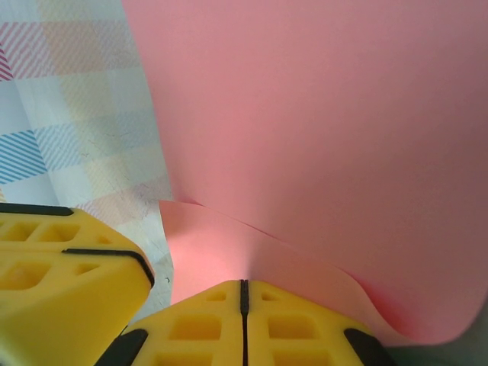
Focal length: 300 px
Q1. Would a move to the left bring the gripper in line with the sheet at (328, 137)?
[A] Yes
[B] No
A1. B

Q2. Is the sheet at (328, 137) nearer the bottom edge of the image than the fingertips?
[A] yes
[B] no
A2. B

